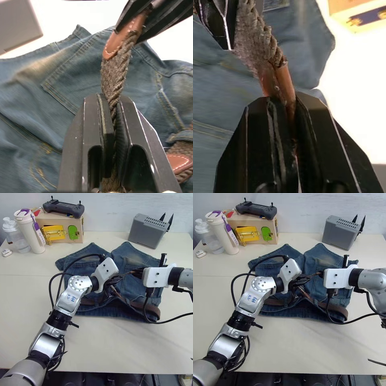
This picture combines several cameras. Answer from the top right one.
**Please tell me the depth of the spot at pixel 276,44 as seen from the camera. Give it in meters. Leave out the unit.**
0.084

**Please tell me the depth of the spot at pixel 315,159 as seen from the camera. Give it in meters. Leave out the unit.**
0.063

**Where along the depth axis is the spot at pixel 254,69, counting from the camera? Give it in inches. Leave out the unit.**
3.7

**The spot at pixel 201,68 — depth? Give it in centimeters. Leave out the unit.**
21.6

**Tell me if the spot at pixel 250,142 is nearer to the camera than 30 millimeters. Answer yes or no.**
No

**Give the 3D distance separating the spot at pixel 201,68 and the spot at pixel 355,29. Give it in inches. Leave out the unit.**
17.7

